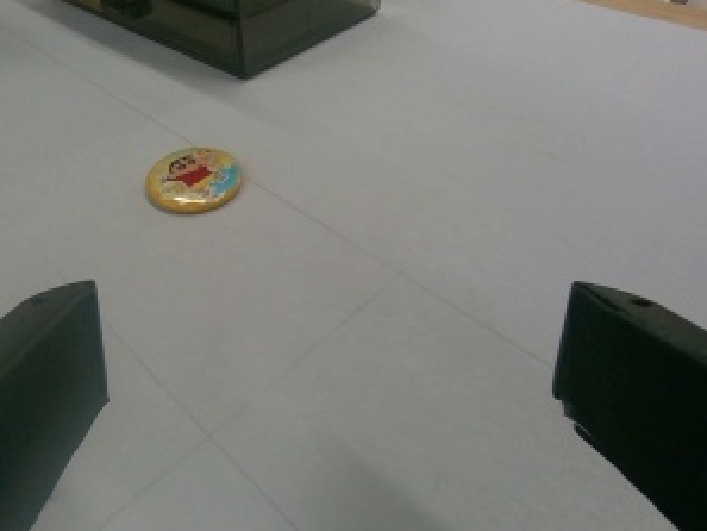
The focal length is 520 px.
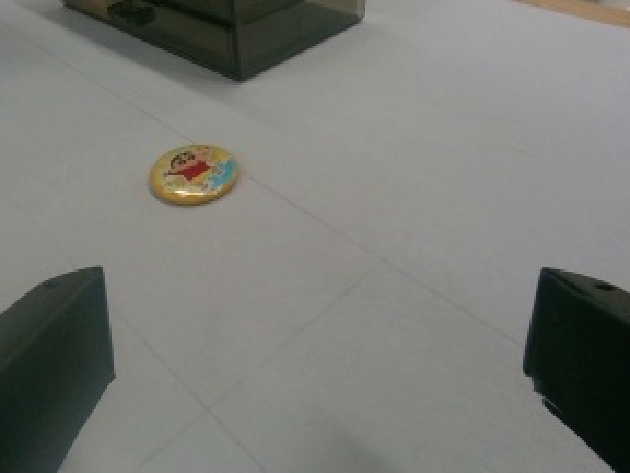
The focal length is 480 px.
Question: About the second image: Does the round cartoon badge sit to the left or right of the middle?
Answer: left

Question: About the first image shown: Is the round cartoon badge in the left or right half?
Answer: left

